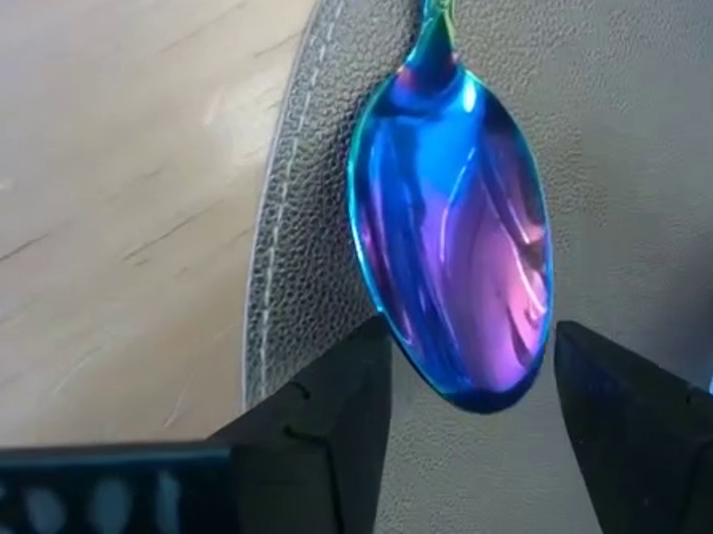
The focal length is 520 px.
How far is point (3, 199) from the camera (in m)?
0.073
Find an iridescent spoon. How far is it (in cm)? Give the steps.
Pixel: (445, 187)
Opposite edges: (408, 56), (496, 409)
Size in the image = sqrt((496 - 408)^2 + (409 - 56)^2) = 364 px
True size: about 6.5 cm
Depth = focal length * true size / size in the image = 520 * 6.5 / 364 = 9.3 cm
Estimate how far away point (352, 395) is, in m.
0.071
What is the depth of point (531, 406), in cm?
14.8
